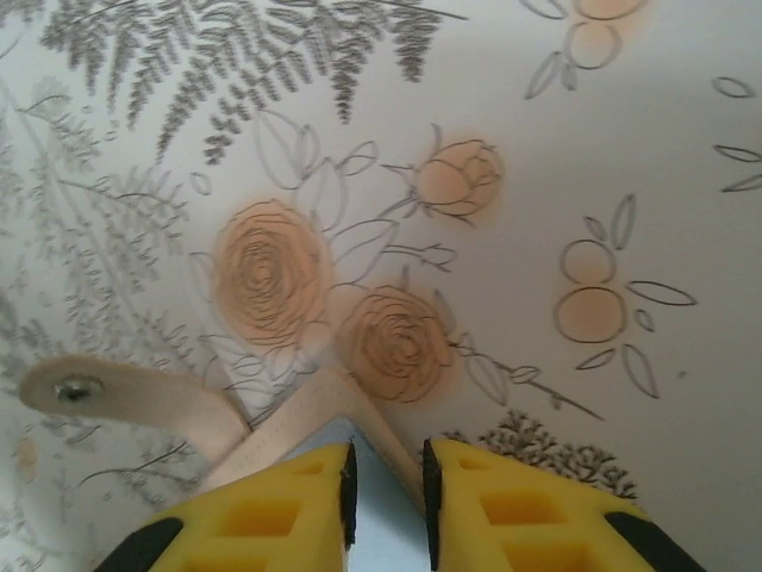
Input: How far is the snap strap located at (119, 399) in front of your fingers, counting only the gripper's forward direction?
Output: roughly 4.2 centimeters
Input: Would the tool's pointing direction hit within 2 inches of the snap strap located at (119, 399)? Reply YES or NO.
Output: NO
